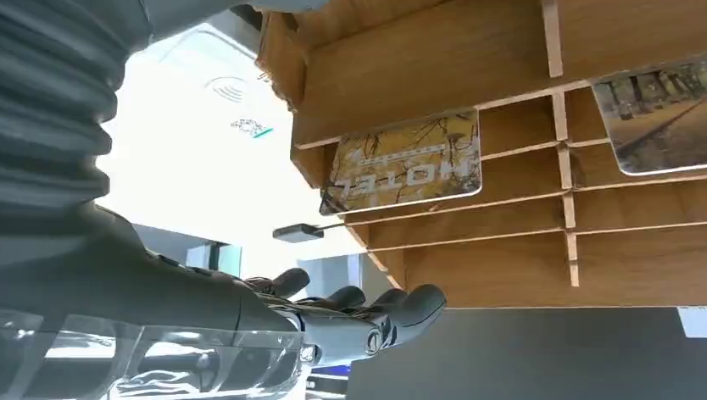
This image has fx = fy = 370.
The spot at (413,195) has a depth from the camera of 0.114 m.
With the spot at (477,19) set to zero depth, the spot at (249,88) sits at 0.066 m.
Comparing the spot at (317,77) and the spot at (164,160), the smaller distance from the camera belongs to the spot at (317,77).
The 3D distance between the spot at (477,19) and the spot at (197,134) comes to 0.198 m.
